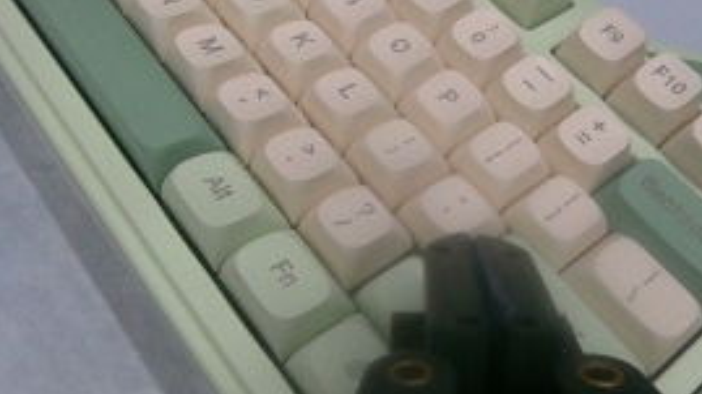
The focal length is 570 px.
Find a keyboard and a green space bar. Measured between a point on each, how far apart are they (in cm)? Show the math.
Keyboard: pixel (309, 110), depth ≈ 13.0 cm
Green space bar: pixel (155, 121), depth ≈ 12.0 cm
Difference in the image plane ≈ 3.1 cm
Depth difference = 13.0 - 12.0 = 1.0 cm
Total distance = √(difference in the image plane² + depth difference²) = √(3.1² + 1.0²) = 3.3 cm
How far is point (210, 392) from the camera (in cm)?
12.2
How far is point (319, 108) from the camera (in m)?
0.13
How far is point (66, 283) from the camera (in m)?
0.13
